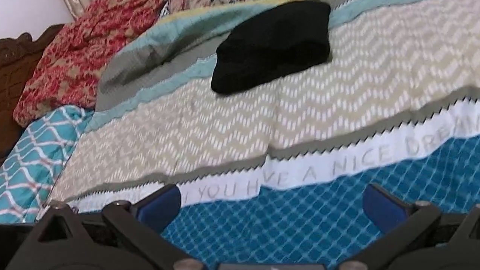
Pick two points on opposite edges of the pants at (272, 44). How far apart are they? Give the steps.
True size ≈ 21.1 cm
Edges: (215, 64), (328, 25)
Size in pixels = √((328 - 215)² + (64 - 25)²) = 120 px
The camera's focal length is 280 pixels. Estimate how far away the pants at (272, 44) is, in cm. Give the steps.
Depth = focal length × true size / size in pixels = 280 × 21.1 / 120 = 49.2 cm
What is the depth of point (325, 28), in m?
0.444
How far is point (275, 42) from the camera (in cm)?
45.3
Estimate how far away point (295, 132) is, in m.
0.344
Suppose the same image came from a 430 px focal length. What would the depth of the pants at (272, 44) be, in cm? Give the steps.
Depth = focal length × true size / size in pixels = 430 × 21.1 / 120 = 75.6 cm
